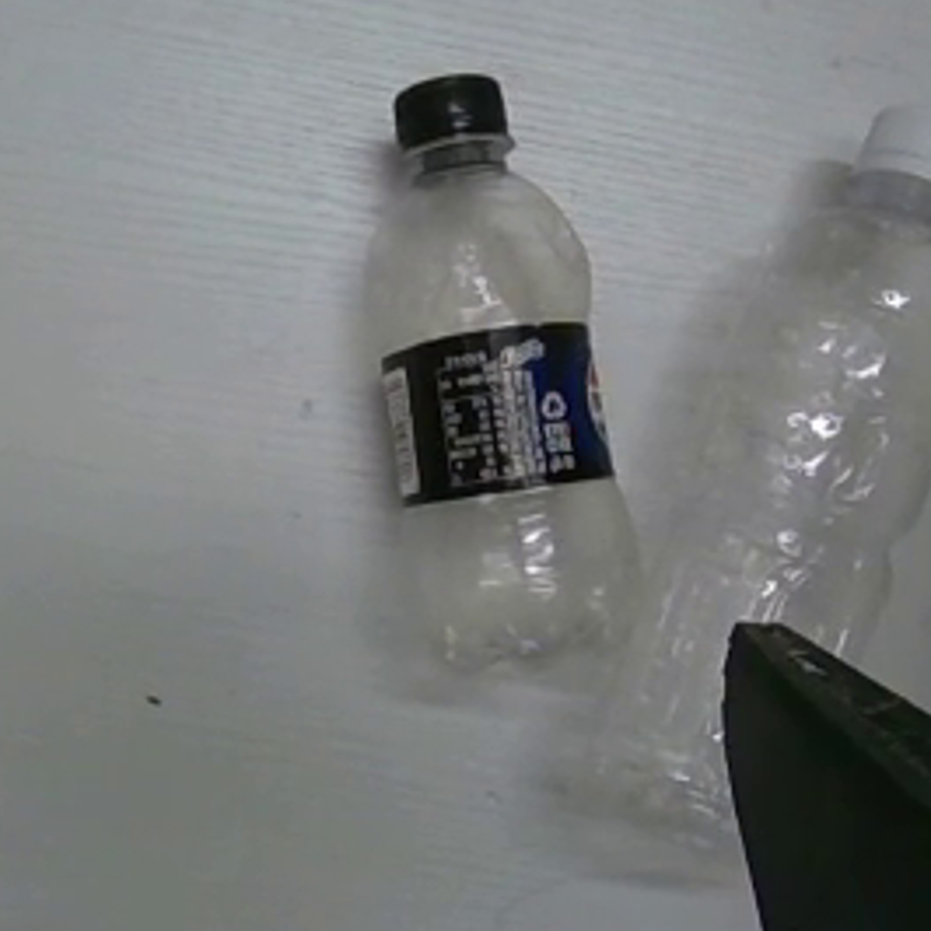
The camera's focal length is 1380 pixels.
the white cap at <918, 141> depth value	37.1 centimetres
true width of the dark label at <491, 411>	5.4 centimetres
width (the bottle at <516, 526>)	5.4 centimetres
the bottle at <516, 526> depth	34.5 centimetres
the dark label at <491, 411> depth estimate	34.2 centimetres
